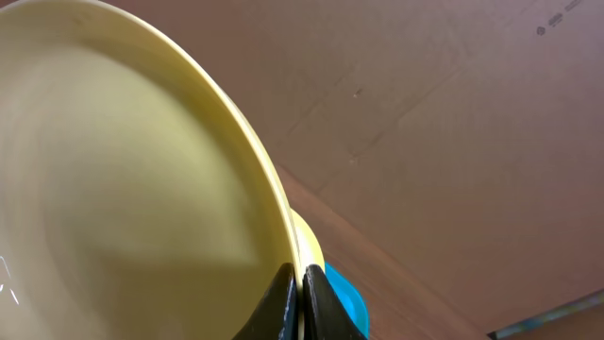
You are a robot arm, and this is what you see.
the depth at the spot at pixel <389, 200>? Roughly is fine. 70 centimetres
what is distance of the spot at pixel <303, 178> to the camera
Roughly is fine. 71 centimetres
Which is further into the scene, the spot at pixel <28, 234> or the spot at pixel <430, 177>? the spot at pixel <430, 177>
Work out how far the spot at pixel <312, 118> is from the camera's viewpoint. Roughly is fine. 64 centimetres
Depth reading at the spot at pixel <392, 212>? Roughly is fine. 71 centimetres
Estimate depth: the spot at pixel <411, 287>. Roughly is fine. 74 centimetres
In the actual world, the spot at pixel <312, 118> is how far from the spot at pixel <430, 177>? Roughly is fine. 28 centimetres
